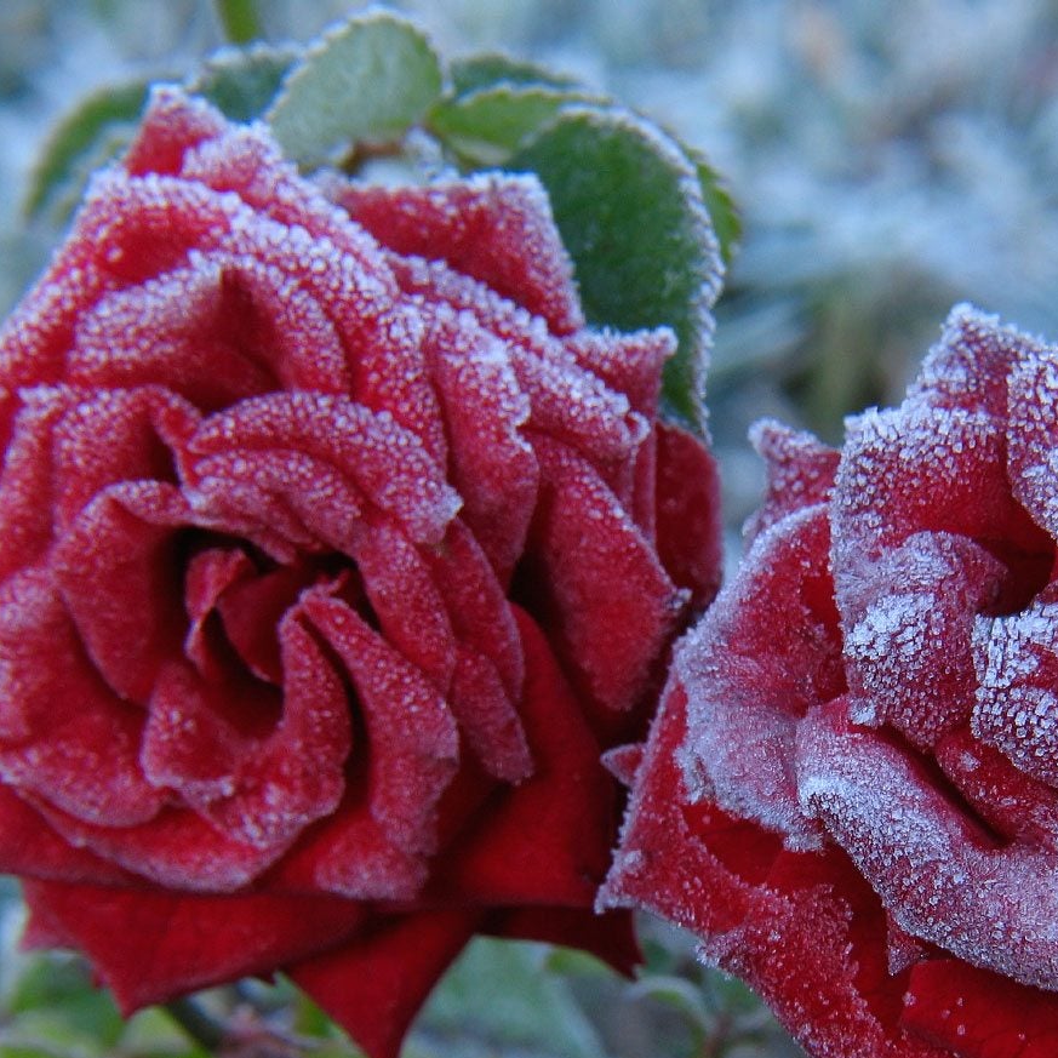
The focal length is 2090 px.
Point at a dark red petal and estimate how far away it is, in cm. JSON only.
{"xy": [790, 947], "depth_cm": 13.3}
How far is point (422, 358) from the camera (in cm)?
14.4
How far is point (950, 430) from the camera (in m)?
0.134
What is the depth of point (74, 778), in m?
0.147
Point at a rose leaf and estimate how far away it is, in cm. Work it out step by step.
Location: (633, 233)
Edges: (576, 106), (702, 429)
Size in pixels = √((702 − 576)² + (429 − 106)²) = 347 px
True size ≈ 2.7 cm
Depth = focal length × true size ÷ size in pixels = 2090 × 2.7 ÷ 347 = 16.3 cm
